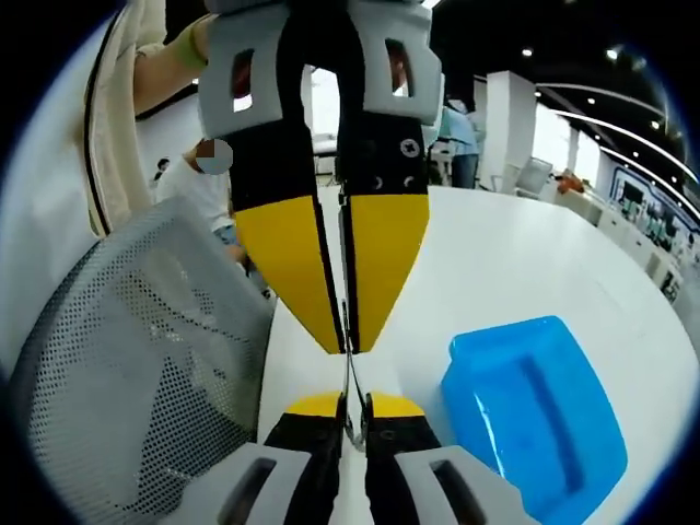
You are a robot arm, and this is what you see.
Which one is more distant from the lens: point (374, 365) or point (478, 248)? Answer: Point (478, 248).
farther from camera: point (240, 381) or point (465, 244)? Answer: Point (465, 244).
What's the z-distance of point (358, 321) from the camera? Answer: 6cm.
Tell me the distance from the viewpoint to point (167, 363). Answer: 11cm.
